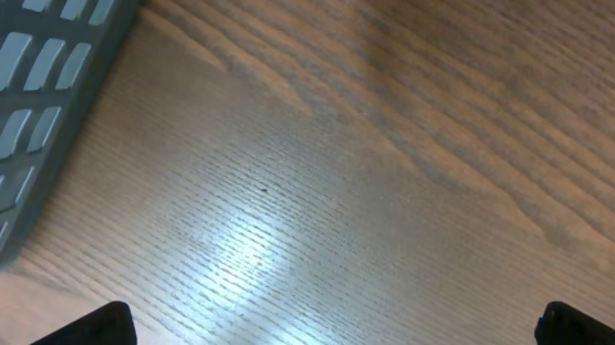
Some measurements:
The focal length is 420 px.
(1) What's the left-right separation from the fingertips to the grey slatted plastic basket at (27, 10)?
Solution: To line the gripper up with the grey slatted plastic basket at (27, 10), it needs to move 11.3 cm left.
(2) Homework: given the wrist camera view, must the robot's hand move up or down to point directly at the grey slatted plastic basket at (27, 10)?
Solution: In the gripper's camera frame, the direction toward the grey slatted plastic basket at (27, 10) is up.
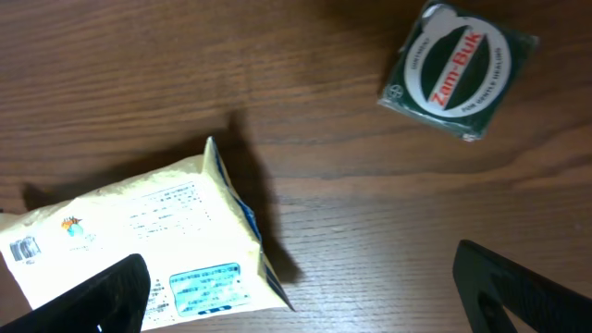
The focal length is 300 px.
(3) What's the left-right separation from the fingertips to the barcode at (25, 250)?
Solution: To line the gripper up with the barcode at (25, 250), it needs to move 19.9 cm left.
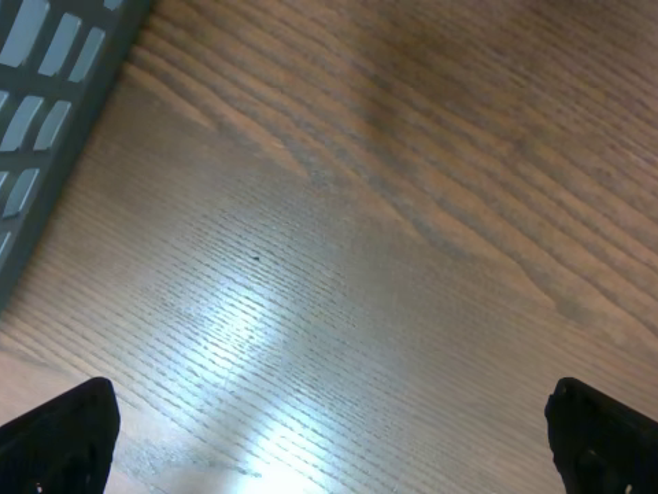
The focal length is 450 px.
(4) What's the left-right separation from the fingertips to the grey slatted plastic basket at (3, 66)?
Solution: To line the gripper up with the grey slatted plastic basket at (3, 66), it needs to move 11.3 cm left.
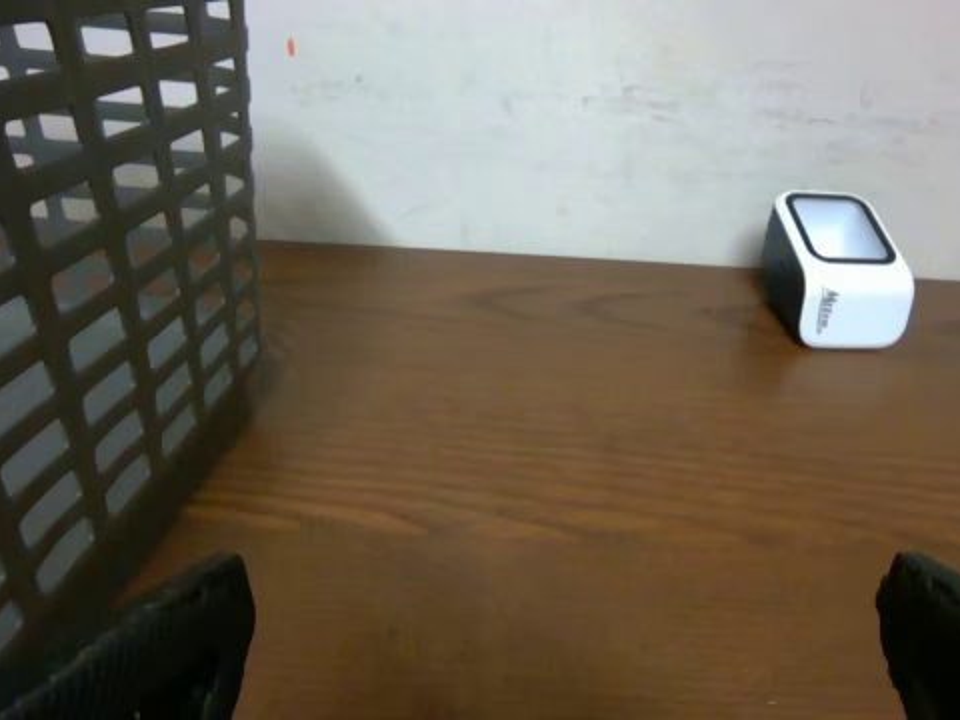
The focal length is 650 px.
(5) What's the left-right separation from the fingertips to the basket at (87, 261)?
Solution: To line the gripper up with the basket at (87, 261), it needs to move 16.6 cm left.
